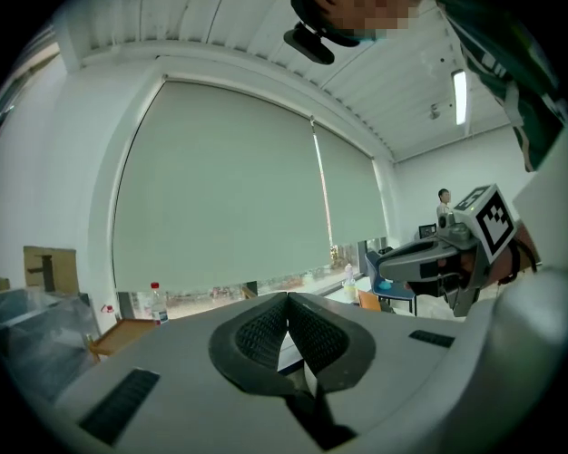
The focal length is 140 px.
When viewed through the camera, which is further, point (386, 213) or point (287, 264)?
point (386, 213)

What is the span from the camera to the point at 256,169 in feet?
3.388

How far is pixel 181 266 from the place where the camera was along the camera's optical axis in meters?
0.695

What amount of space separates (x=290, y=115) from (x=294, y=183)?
914mm

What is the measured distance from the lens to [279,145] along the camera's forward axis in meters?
1.185

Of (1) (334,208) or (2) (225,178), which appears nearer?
(2) (225,178)

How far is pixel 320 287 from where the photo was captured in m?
1.505

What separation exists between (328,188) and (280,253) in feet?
3.015

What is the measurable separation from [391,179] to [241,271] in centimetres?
326.2

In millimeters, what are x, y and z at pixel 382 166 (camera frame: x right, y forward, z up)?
(2023, 2313, 1254)

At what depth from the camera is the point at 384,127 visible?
187.9 centimetres

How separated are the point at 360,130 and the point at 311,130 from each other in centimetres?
107.9

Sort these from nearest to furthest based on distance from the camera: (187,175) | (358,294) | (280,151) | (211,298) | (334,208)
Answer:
(187,175), (211,298), (358,294), (280,151), (334,208)

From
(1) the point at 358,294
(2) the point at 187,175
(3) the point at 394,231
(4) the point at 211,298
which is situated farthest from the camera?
(3) the point at 394,231

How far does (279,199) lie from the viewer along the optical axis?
110.6 cm

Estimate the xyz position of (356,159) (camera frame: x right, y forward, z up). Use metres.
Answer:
(1.200, 1.987, 1.123)

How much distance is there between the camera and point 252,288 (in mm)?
940

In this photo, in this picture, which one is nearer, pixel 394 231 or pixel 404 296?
pixel 404 296

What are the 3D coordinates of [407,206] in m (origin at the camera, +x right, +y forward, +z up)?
(3.032, 2.645, 0.510)

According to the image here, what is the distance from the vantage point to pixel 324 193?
4.638ft

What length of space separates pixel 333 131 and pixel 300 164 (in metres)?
1.058

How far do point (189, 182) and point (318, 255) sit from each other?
1194 mm

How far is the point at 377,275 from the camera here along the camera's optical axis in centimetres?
114.9
